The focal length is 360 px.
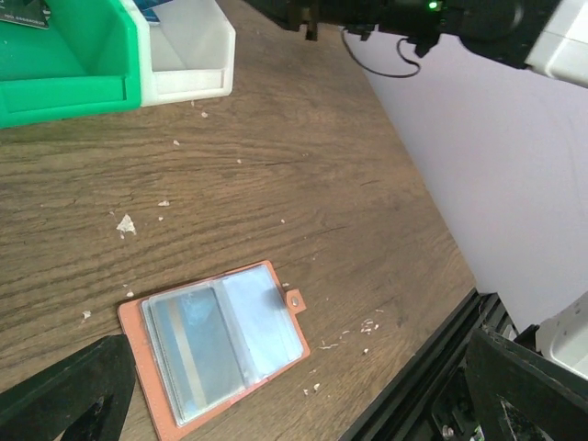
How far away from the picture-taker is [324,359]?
377 millimetres

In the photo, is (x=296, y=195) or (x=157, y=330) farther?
(x=296, y=195)

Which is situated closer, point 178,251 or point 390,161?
point 178,251

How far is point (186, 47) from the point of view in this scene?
1.349 ft

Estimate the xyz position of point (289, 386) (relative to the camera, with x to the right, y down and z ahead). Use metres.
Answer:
(-0.007, 0.152, 0.336)

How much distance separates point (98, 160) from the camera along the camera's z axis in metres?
0.306

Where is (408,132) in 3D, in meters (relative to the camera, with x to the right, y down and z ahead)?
(0.247, -0.203, 0.800)

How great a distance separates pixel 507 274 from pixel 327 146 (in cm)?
47.0

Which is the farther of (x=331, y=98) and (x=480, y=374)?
(x=331, y=98)

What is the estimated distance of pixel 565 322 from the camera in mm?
396

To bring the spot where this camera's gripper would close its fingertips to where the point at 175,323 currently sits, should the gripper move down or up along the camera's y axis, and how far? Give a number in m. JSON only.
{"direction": "down", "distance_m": 0.044}

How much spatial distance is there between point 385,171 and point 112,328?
519mm

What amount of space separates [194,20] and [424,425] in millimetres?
541

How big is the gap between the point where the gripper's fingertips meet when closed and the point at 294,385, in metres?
0.271

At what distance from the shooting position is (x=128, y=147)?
33.0 centimetres

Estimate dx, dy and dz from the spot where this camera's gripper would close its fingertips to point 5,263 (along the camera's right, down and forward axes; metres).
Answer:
(-0.193, -0.009, 0.139)

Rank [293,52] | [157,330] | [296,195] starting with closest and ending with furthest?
[157,330]
[296,195]
[293,52]

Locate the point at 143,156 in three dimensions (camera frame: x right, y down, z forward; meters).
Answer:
(-0.145, -0.063, 0.337)

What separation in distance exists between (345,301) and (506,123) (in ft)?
1.650

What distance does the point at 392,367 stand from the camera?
0.441m

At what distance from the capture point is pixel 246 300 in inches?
13.06

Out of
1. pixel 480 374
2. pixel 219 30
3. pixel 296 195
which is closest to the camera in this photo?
pixel 480 374

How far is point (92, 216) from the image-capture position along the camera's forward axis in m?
0.283

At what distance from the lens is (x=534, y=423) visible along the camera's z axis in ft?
0.225

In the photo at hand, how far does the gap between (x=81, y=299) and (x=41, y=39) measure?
234 millimetres

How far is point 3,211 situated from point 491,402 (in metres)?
0.301

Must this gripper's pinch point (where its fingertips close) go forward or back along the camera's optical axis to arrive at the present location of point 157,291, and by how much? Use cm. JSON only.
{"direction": "forward", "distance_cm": 19.7}
